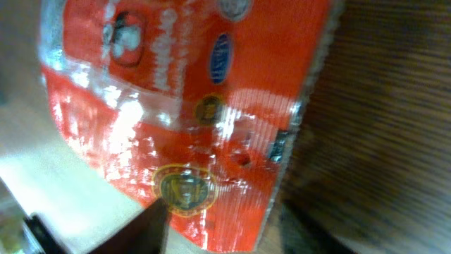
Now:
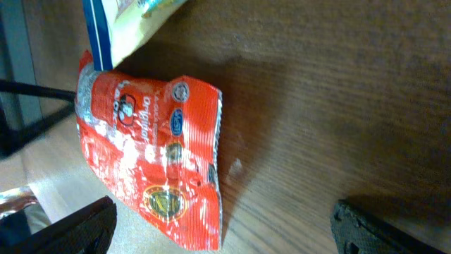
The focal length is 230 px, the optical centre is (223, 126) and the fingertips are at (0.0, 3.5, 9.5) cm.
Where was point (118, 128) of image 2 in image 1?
[112, 71]
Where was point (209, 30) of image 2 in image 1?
out of view
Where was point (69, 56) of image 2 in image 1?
out of view
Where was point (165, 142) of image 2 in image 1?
[196, 94]
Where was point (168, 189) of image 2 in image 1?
[192, 171]
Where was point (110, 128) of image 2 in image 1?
[97, 75]
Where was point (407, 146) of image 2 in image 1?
out of view
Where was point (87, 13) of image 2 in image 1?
out of view
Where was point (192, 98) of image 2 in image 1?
[257, 8]
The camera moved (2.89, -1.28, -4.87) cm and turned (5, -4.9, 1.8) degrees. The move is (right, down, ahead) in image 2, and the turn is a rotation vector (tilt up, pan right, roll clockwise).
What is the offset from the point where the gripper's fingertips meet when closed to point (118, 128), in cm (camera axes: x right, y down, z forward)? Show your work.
Same point in image 1: (112, 71)
Lens distortion: small
Corrected for the turn = (112, 71) rotated by (-5, 4.9, -1.8) degrees = (136, 96)
Parallax in y = 96 - 128 = -32 px
Pixels from centre = 96 - 126 = -30 px
Depth = (focal length × move down - pixels from centre × move ahead) / parallax = (230 × (-1.28) - (-30) × (-4.87)) / (-32) = (-294.4 - 146.1) / (-32) = -440.5 / (-32) = 13.8 cm
Right of the camera = (x - centre x) × depth / focal length = (118 - 223) × 13.8 / 230 = -6.3 cm
Down from the camera = (y - centre y) × depth / focal length = (128 - 126) × 13.8 / 230 = 0.1 cm
From the fingertips = (right, down, depth) - fingertips = (-6.3, 0.1, 13.8) - (0.0, 3.5, 9.5) = (-6.3, -3.4, 4.3) cm
Between the fingers? no
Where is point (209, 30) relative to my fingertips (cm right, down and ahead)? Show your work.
Same point in image 1: out of view, so can't triangulate
Depth by eye ≈ 12.0 cm
Right of the camera = (x - centre x) × depth / focal length = (209 - 223) × 12.0 / 230 = -0.7 cm
Down from the camera = (y - centre y) × depth / focal length = (30 - 126) × 12.0 / 230 = -5.0 cm
From the fingertips = (right, down, depth) - fingertips = (-0.7, -5.0, 12.0) - (0.0, 3.5, 9.5) = (-0.7, -8.5, 2.5) cm
Between the fingers? no
